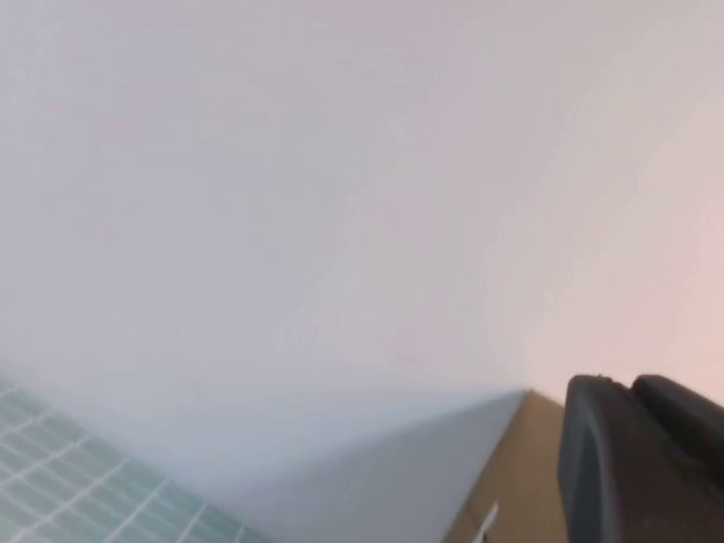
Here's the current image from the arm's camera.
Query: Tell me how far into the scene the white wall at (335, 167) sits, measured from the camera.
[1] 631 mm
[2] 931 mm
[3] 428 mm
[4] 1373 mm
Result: 1
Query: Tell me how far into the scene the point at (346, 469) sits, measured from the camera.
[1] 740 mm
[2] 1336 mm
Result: 1
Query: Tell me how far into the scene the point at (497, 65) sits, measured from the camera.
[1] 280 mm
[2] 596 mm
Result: 2
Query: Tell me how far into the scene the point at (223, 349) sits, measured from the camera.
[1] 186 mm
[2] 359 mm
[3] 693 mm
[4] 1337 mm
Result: 3
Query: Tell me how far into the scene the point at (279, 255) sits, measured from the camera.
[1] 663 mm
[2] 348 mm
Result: 1
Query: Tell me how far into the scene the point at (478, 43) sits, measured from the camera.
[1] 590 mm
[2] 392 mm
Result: 1
